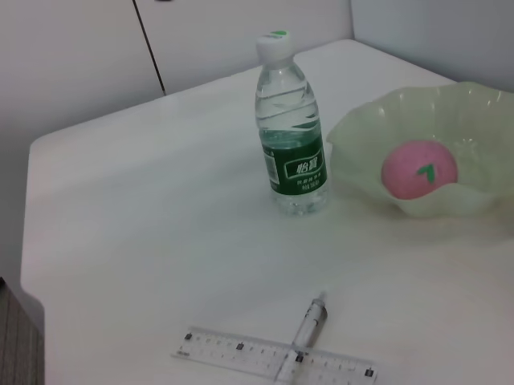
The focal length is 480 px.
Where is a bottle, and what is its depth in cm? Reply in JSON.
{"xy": [286, 106], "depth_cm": 43.7}
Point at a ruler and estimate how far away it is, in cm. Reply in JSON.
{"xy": [281, 362], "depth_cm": 34.7}
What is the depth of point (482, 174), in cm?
49.5
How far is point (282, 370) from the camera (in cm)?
33.8
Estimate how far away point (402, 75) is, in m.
0.738
